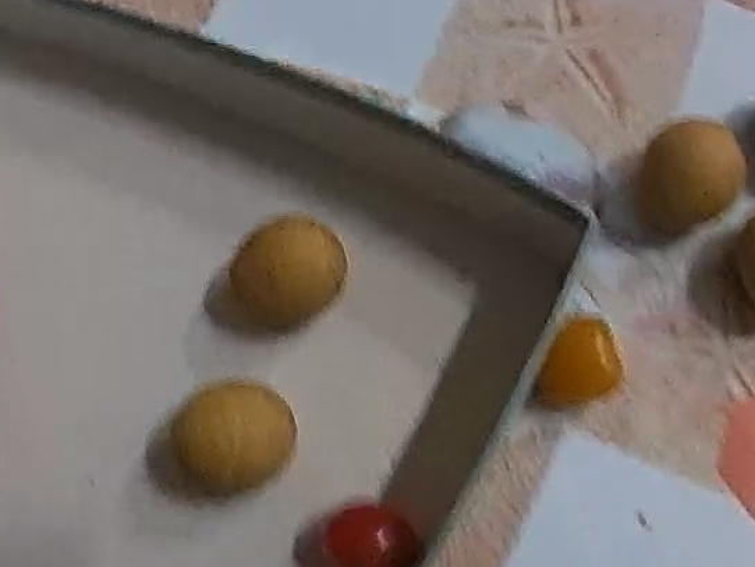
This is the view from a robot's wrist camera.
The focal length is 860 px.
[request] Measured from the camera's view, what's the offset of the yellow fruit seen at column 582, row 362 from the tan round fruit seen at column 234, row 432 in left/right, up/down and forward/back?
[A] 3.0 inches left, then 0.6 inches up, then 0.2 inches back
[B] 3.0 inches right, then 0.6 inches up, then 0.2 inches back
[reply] B
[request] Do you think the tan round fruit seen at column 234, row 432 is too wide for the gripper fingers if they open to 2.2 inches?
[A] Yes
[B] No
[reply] B
